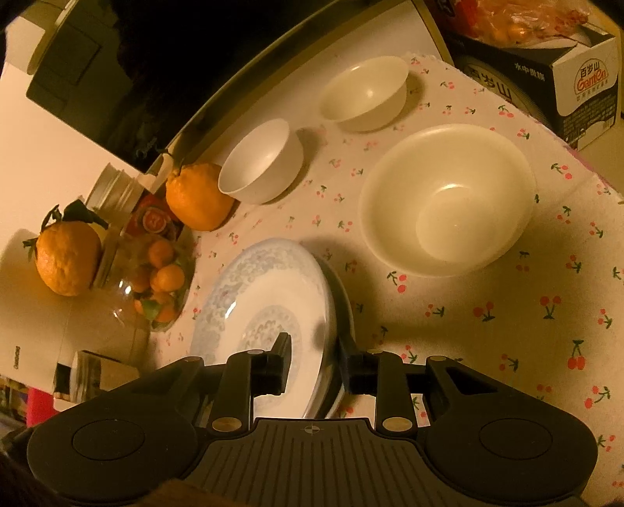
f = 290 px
The direct distance between the small cream bowl @ (365, 94) and the spot at (276, 271) works out to 23.6 centimeters.
Straight-line distance, the spot at (505, 351) to the large cream bowl @ (449, 203): 11.0 centimeters.
Between the spot at (505, 351) and the blue-patterned plate @ (265, 304), the one that comes first in depth is the spot at (505, 351).
Seen from the camera, the spot at (190, 239) lies at a depth of 39.9 centimeters.
The depth of the small cream bowl @ (365, 94) is 28.6 centimeters.
